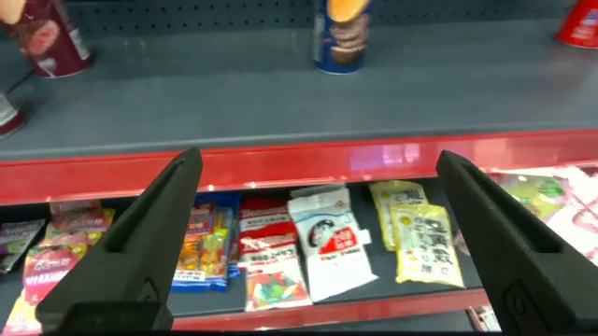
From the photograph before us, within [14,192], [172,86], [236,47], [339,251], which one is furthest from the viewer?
[339,251]

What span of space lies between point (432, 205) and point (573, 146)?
44.1 cm

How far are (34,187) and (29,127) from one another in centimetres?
7.5

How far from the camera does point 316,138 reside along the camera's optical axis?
11.71 inches

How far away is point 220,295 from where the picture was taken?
0.607 m

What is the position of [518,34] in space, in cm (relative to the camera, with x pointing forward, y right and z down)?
(48.9, 35.2, -22.3)

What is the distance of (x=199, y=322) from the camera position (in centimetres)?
58.7

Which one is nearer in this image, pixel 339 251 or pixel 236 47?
pixel 236 47

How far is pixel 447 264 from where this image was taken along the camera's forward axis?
0.636m

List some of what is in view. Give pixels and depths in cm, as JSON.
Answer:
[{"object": "dark shelf", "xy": [299, 163], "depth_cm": 29.6}]

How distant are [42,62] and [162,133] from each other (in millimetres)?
224

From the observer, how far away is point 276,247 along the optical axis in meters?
0.635

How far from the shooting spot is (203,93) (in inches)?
14.30

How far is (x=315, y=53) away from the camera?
0.400m

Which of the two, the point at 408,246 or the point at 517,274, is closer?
the point at 517,274

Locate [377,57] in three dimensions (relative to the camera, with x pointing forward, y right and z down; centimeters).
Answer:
(42.5, 11.0, -16.1)

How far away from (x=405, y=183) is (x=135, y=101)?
0.652 meters

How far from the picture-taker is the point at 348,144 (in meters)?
0.295
